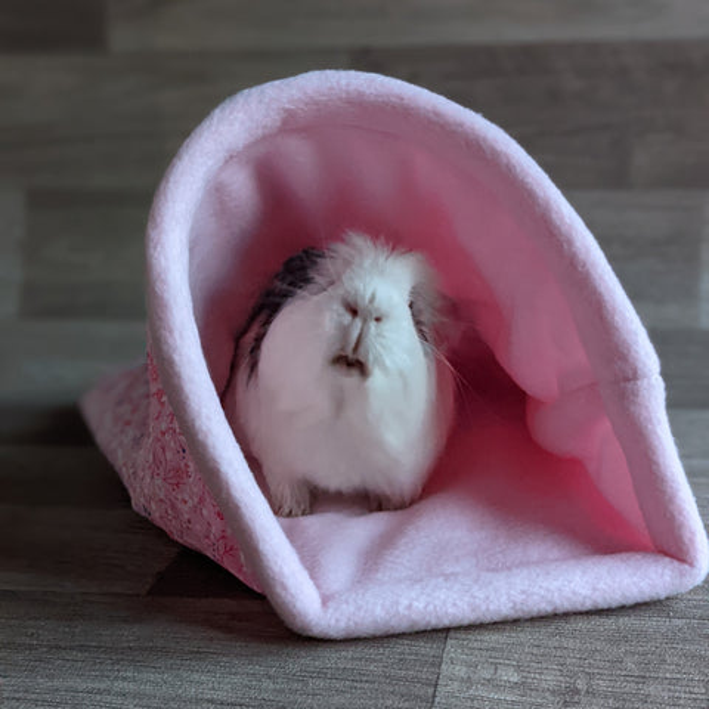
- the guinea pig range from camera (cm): 64.9
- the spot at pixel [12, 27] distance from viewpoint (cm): 96.3
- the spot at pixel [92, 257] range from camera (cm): 97.0
